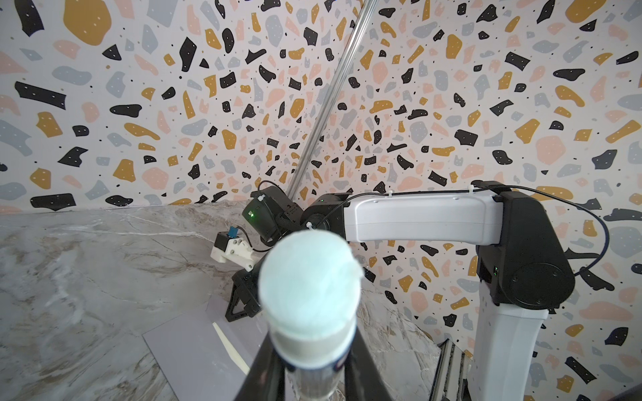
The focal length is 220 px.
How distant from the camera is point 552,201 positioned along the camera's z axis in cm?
54.0

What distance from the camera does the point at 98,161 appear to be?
465 millimetres

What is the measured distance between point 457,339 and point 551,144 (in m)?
0.537

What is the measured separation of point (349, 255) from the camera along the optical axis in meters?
0.054

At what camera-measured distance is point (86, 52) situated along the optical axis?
1.231 feet

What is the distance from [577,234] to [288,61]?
0.829 metres

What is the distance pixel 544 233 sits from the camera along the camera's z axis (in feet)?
0.743

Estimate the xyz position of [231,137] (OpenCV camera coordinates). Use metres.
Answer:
(-0.243, -0.198, 0.645)

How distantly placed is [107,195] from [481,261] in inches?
28.96

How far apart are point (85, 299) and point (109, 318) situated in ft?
0.163

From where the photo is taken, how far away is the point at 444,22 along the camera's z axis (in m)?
0.630

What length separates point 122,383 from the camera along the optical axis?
0.289 meters

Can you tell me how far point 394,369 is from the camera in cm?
49.7

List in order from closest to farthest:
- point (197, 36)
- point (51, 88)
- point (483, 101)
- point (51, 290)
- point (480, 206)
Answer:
point (480, 206) → point (51, 290) → point (51, 88) → point (197, 36) → point (483, 101)

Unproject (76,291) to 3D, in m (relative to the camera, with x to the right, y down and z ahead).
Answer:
(-0.371, 0.115, 0.346)

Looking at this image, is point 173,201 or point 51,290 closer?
point 51,290

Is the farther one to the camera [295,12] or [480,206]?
[295,12]
